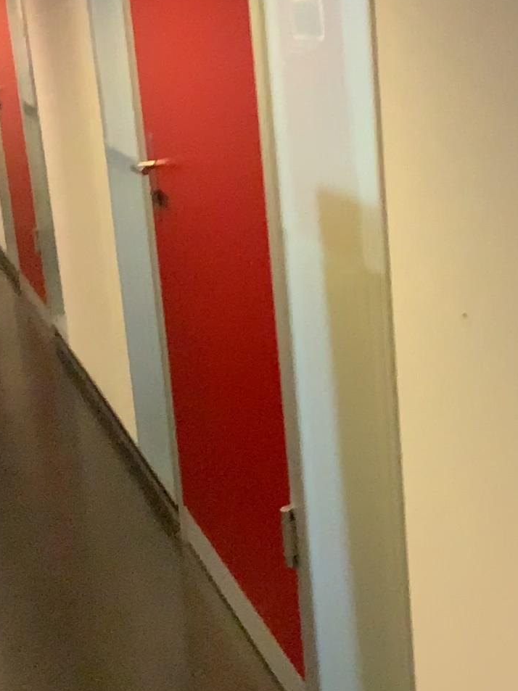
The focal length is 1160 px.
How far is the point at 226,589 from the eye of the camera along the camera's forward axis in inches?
113

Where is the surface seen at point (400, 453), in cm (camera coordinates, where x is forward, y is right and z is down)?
(173, 21, 16)

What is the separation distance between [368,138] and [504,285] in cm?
41

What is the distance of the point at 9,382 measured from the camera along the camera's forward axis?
4.66 meters

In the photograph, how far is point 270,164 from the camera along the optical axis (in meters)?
2.08

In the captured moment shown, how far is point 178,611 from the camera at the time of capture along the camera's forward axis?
2859 millimetres

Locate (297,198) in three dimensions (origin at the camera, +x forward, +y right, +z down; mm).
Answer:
(1969, 66, -252)

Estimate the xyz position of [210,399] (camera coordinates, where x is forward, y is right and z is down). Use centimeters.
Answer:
(275, -11, 12)

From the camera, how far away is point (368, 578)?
6.47 feet

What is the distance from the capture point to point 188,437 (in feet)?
9.75

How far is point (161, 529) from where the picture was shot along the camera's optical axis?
3307 mm

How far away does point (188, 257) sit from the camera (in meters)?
2.79

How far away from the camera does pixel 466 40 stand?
4.24 feet
